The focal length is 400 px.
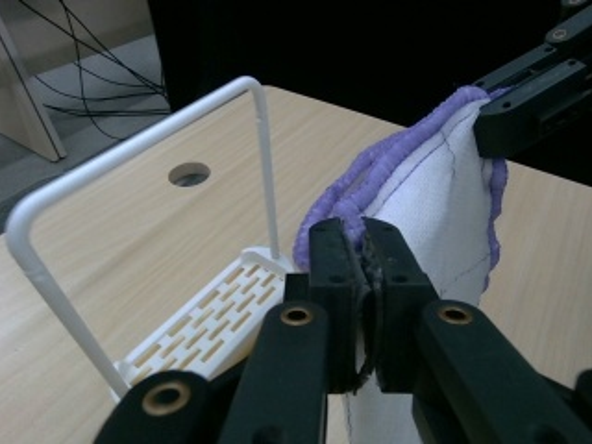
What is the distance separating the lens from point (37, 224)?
0.430 m

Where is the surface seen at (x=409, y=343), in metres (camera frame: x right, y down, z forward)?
(0.019, 0.020, 0.066)

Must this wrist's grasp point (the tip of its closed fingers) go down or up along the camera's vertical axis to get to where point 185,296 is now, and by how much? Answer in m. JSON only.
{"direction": "down", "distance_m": 0.058}

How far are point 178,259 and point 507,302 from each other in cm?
30.7

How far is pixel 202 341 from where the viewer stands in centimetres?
31.4

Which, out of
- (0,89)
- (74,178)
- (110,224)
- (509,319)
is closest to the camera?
(74,178)

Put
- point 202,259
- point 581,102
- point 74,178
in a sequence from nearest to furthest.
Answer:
point 581,102 < point 74,178 < point 202,259

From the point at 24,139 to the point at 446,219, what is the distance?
188.7 centimetres

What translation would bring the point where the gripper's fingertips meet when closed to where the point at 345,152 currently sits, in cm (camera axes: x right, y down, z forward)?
(4.8, -9.8, 40.9)

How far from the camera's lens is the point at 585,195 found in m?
0.454

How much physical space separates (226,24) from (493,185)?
1370 millimetres

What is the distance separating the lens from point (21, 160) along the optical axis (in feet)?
5.277

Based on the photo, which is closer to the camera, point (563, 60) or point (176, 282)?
point (563, 60)

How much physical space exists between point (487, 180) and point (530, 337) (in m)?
0.233

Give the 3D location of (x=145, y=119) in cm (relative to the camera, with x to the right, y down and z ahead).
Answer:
(-67.0, -45.8, 182.6)

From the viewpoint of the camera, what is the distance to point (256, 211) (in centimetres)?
44.1

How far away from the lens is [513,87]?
5.70 inches

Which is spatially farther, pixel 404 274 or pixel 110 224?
pixel 110 224

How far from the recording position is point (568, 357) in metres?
0.308

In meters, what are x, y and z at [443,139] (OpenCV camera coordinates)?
(0.053, -0.030, 0.143)

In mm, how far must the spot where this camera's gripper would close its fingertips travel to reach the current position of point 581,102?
103

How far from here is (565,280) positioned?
1.196 ft

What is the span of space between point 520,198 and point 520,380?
0.469 m

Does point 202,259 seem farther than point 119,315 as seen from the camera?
Yes

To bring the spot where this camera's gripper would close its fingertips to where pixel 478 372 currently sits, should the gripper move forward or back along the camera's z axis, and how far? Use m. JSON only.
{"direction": "back", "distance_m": 0.066}

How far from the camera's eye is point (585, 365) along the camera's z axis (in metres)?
0.303

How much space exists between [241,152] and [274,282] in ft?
0.747
